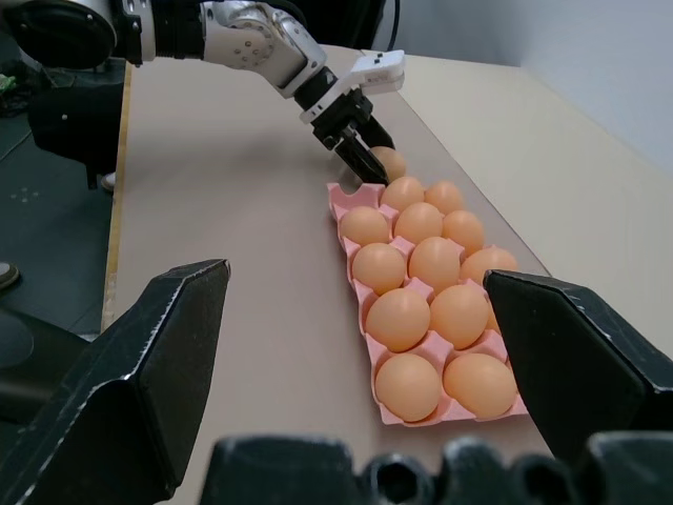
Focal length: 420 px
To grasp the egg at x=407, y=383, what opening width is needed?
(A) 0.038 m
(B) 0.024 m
(A) 0.038 m
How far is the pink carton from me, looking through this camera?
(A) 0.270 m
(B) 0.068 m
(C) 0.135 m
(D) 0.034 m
(A) 0.270 m
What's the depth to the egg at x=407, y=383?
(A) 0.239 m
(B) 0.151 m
(A) 0.239 m
